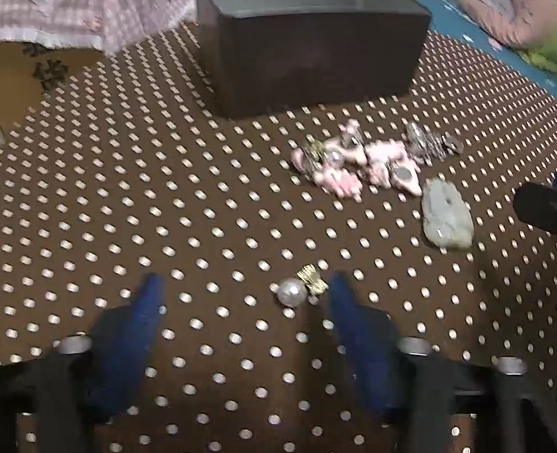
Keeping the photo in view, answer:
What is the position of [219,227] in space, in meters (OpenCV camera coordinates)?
(-0.027, 0.000, 0.159)

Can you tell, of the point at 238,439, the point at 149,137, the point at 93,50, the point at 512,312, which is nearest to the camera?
the point at 238,439

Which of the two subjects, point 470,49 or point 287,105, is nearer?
point 287,105

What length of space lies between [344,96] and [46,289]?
0.675 ft

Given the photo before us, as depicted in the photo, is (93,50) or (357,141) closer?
(357,141)

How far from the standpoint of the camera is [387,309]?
0.142m

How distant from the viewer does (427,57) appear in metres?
0.280

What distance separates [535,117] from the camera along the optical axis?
0.813ft

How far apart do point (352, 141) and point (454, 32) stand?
126.1 centimetres

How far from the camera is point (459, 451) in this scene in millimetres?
105

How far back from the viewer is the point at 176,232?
0.155m

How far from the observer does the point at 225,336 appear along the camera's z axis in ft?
0.427

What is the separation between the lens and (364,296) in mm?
144

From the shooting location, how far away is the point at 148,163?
6.97 inches

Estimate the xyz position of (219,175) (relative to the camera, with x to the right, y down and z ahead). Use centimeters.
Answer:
(-3.1, -2.6, 17.6)

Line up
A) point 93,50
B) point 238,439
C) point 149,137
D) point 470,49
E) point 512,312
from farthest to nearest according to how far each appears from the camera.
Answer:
point 93,50 → point 470,49 → point 149,137 → point 512,312 → point 238,439

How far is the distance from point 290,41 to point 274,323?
142 mm

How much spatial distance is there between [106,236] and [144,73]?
145 millimetres

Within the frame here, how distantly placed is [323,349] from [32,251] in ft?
0.465

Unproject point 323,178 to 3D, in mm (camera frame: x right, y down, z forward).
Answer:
(23, -24, 174)

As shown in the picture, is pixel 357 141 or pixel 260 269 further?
pixel 357 141

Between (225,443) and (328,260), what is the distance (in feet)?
0.288

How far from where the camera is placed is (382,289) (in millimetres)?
147
